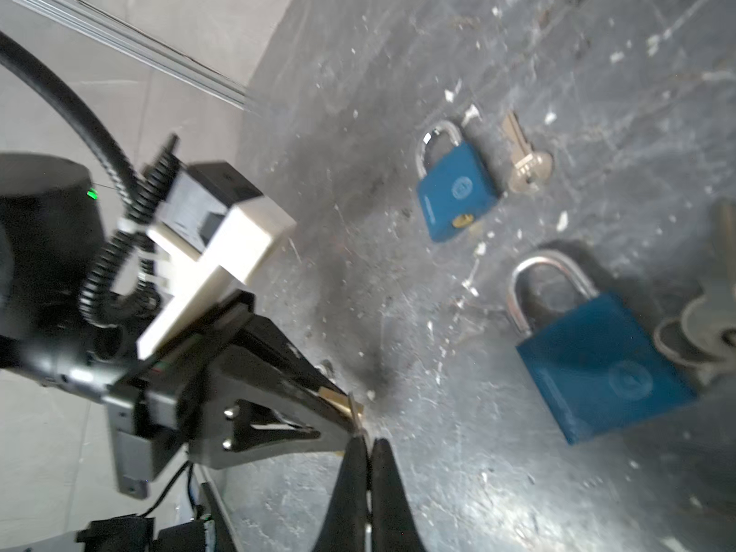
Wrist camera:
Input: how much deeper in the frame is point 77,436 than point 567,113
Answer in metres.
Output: 0.436 m
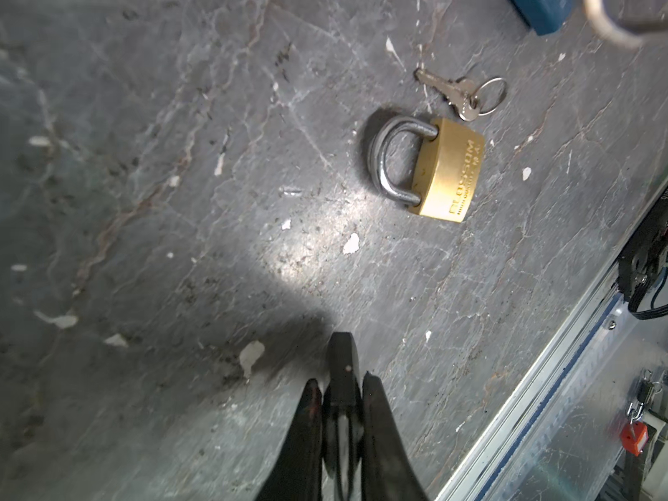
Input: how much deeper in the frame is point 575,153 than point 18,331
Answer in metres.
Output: 0.097 m
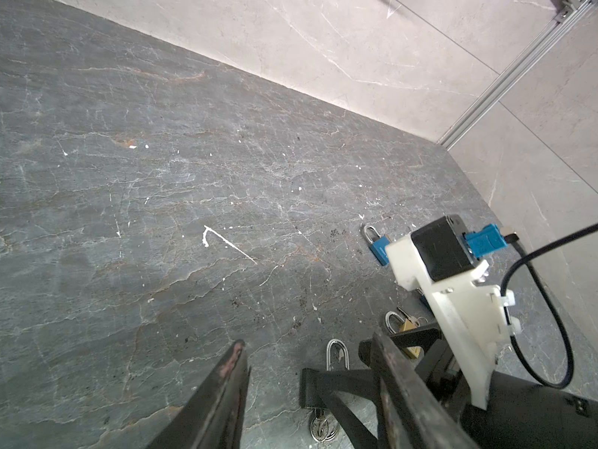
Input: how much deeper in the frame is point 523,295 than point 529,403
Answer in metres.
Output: 0.370 m
